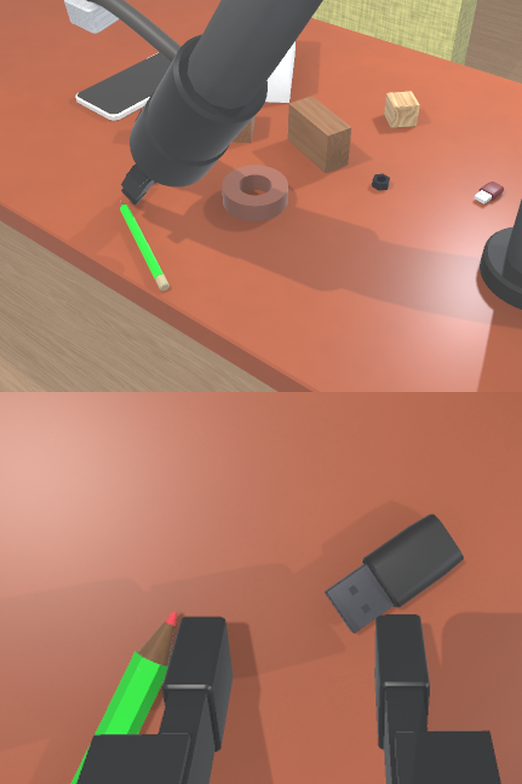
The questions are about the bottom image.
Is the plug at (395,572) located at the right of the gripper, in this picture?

yes

